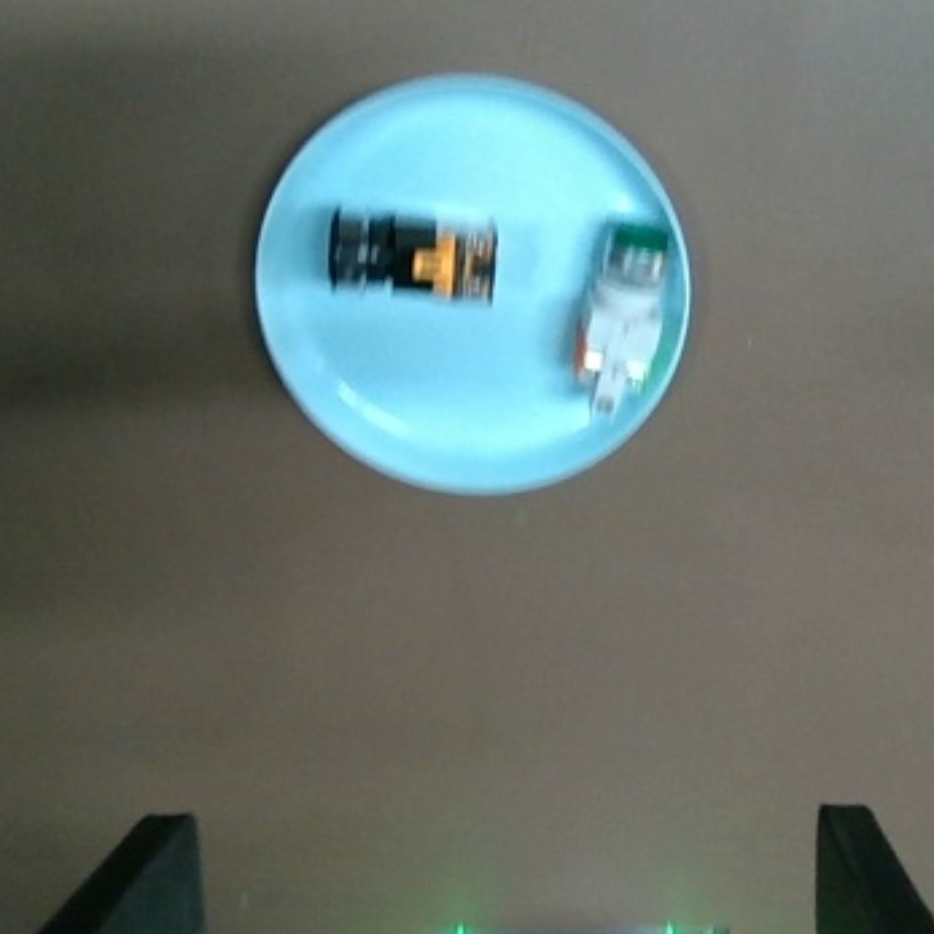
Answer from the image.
The span of the light blue plate from edge to edge is 0.18 meters.
The light blue plate sits 0.48 meters from the camera.
